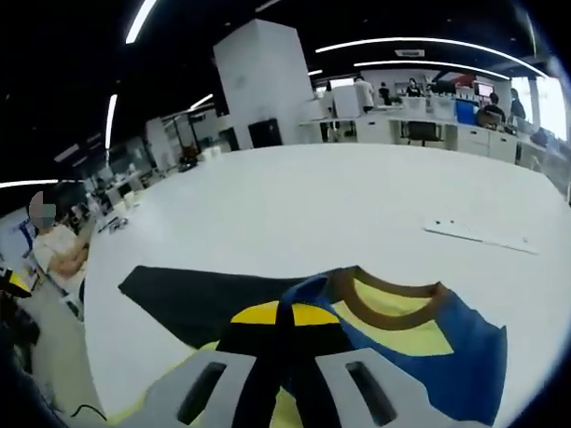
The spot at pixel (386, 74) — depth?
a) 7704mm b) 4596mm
b
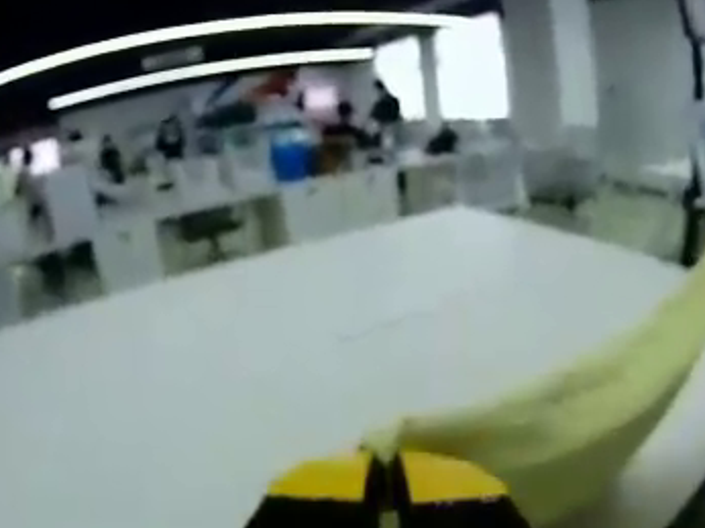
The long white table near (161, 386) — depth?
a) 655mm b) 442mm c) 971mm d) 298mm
a
